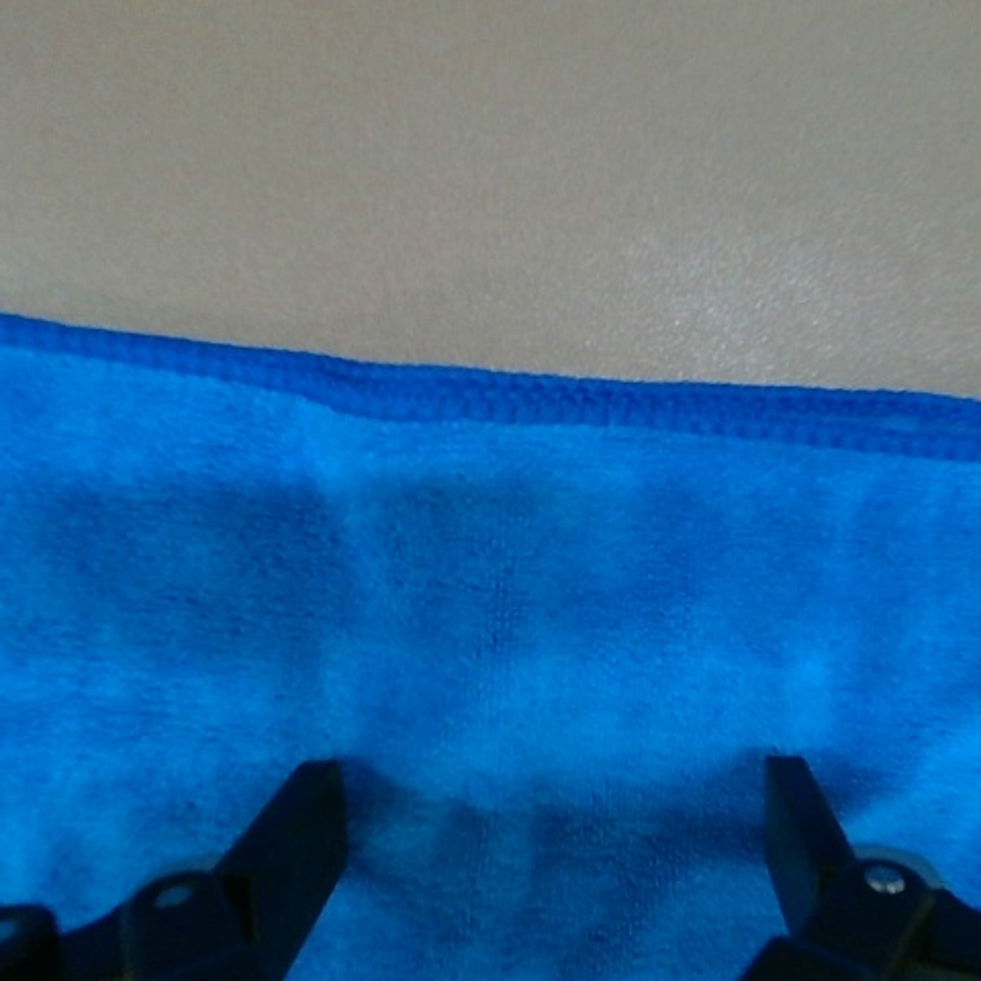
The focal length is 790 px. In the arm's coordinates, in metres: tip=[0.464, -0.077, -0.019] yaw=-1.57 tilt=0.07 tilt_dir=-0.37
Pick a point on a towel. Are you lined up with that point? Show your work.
Towel: at (601, 593)
Where the gripper would land: (553, 781)
Error right in the picture: about 0.010 m
Error up in the picture: about 0.043 m
Picture right, in the arm's axes = (cos(yaw), sin(yaw)) = (cos(-1.57), sin(-1.57)) = (0.001, -1.000)
Picture up, in the arm's axes = (-sin(yaw), cos(yaw)) = (1.000, 0.001)
Move = error right * picture right + error up * picture up = 0.010 * (0.001, -1.000) + 0.043 * (1.000, 0.001) = (0.043, -0.010) m
Target = tip + move = (0.464, -0.077) + (0.043, -0.010) = (0.507, -0.087) m
Length of the move = sqrt(0.043^2 + (-0.010)^2) = 0.044 m
Lined up (within 0.02 m)? 0.044 >= 0.02, so no
